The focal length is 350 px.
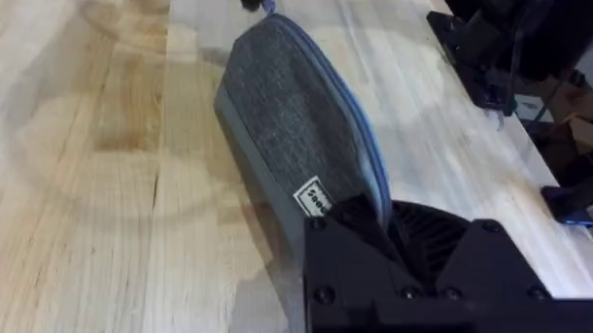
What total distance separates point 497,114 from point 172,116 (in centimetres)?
37.8

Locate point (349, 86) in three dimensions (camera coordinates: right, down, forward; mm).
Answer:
(57, -85, 381)

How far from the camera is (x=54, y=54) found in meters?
0.29

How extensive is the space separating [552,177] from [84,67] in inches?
19.26

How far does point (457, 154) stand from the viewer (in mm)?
375

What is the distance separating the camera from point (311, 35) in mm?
407

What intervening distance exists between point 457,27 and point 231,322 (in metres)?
0.49

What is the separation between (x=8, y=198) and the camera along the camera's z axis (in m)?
0.23

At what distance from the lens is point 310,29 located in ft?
1.35

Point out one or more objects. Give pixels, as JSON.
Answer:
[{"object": "bag", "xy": [292, 121]}]

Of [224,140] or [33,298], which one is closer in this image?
[33,298]

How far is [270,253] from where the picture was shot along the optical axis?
25.8 cm

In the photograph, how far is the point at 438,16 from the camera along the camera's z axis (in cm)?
51.3

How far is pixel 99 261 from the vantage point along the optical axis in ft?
0.73

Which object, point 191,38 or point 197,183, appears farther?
point 191,38

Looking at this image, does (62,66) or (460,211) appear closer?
(62,66)

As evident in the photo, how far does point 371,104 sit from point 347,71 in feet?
0.16

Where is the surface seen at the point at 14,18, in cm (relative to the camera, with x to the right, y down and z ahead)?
(-23.8, -12.5, 30.2)
